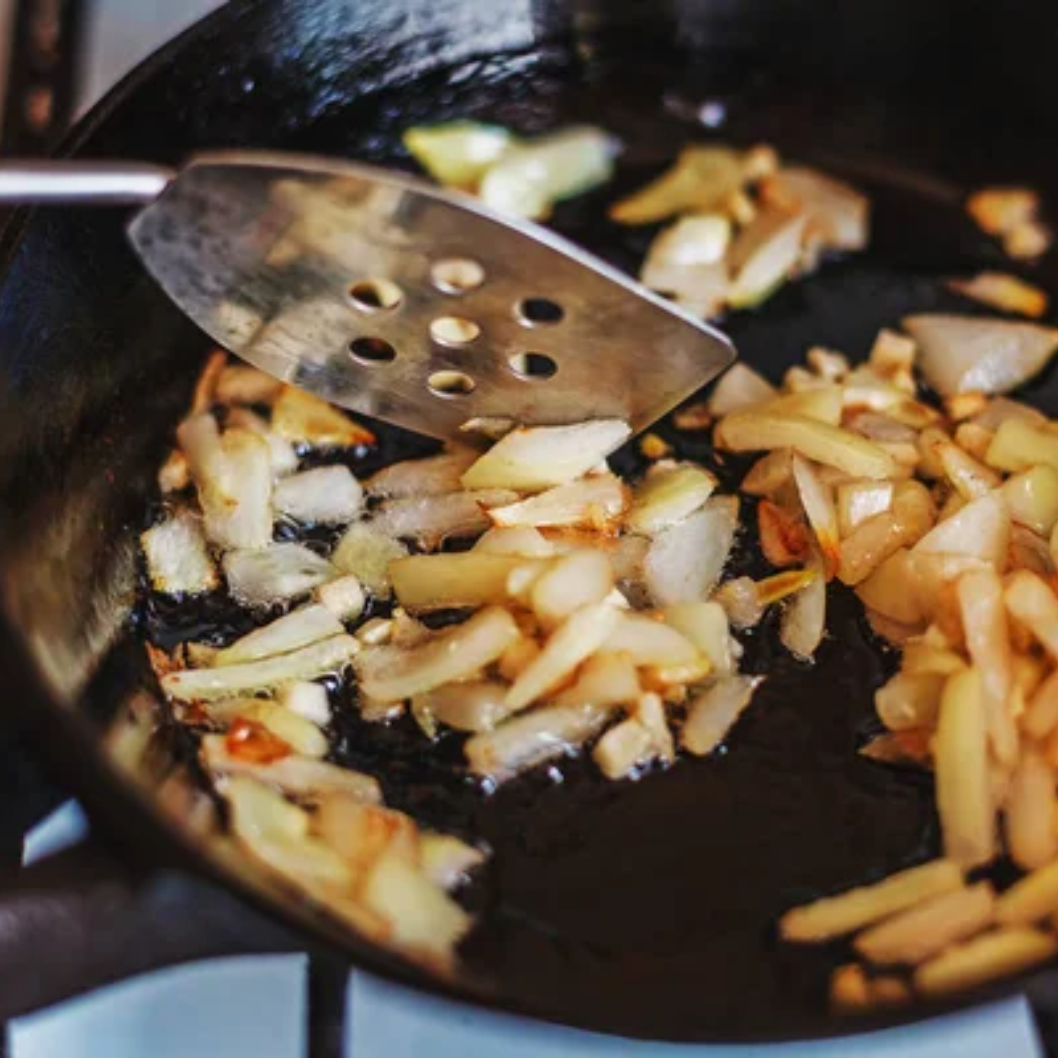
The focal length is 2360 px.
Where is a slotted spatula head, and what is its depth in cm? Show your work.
Pixel: (411, 297)
Edge pixels: (136, 218), (712, 376)
Apparent size = sqrt((712 - 136)^2 + (376 - 218)^2) = 597 px
Real size: about 9.4 cm
Depth = focal length * real size / apparent size = 2360 * 9.4 / 597 = 37.2 cm
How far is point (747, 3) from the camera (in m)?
0.452
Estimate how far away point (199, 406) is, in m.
0.411
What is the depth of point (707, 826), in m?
0.362
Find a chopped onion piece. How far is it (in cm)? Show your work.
Pixel: (990, 654)
Edge pixels: (977, 569), (1009, 765)
Apparent size = sqrt((1009 - 977)^2 + (765 - 569)^2) = 199 px
Real size: about 3.0 cm
Depth = focal length * real size / apparent size = 2360 * 3.0 / 199 = 35.6 cm
